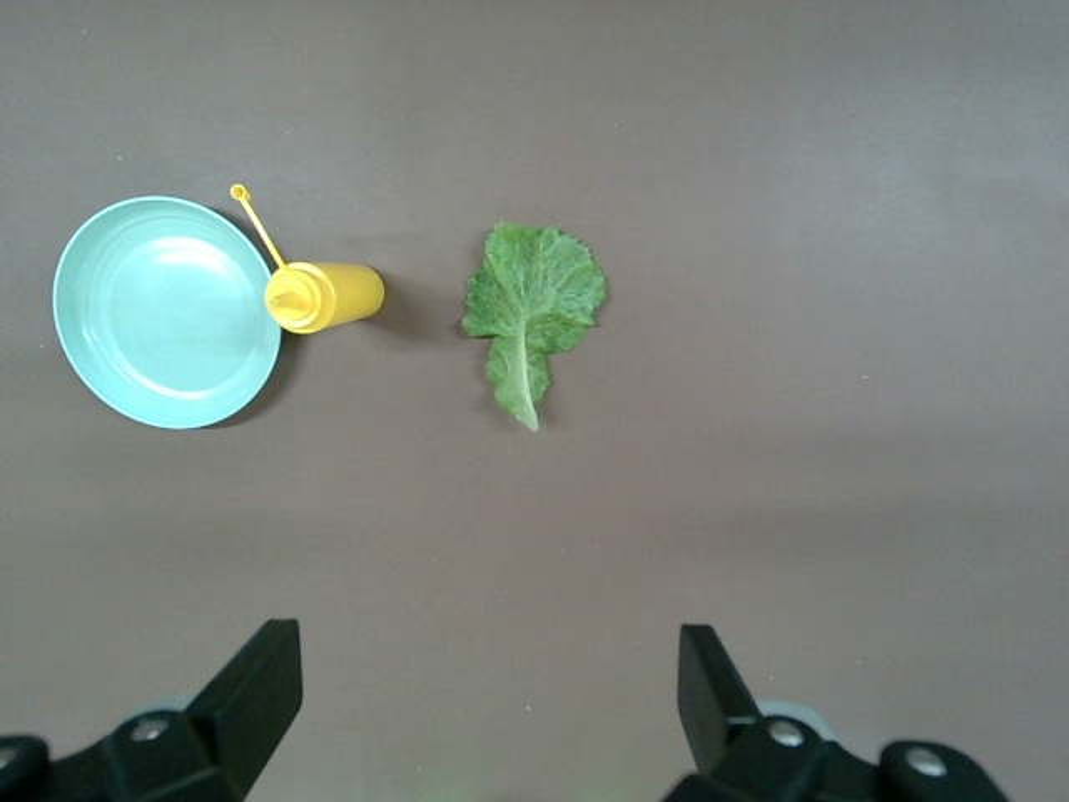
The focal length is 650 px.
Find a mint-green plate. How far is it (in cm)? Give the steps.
Location: (164, 311)
Opposite edges: (142, 198), (187, 428)
Apparent size = √((187 - 142)² + (428 - 198)²) = 234 px
Physical size ≈ 19.9 cm
Depth = focal length × physical size / apparent size = 650 × 19.9 / 234 = 55.3 cm
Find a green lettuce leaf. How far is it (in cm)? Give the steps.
Location: (531, 308)
Opposite edges: (487, 380), (565, 234)
Apparent size = √((565 - 487)² + (380 - 234)²) = 166 px
Physical size ≈ 14.1 cm
Depth = focal length × physical size / apparent size = 650 × 14.1 / 166 = 55.2 cm
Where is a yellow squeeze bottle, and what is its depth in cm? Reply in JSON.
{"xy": [326, 299], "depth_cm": 43.0}
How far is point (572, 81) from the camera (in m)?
0.532
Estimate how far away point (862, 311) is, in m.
0.560
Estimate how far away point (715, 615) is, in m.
0.617
